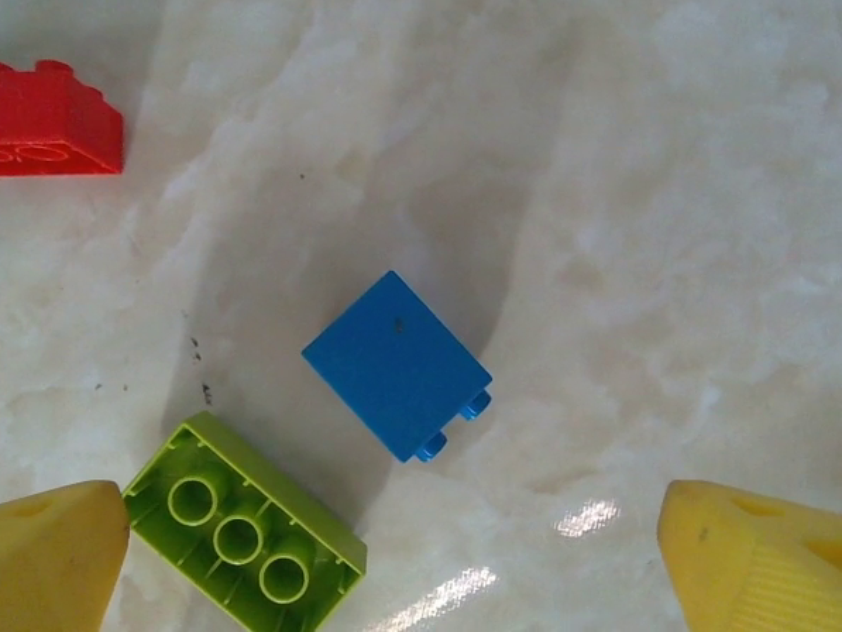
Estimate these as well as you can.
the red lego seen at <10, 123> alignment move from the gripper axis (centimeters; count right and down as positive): -10, -5
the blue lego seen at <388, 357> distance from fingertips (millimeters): 51
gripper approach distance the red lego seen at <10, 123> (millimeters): 79
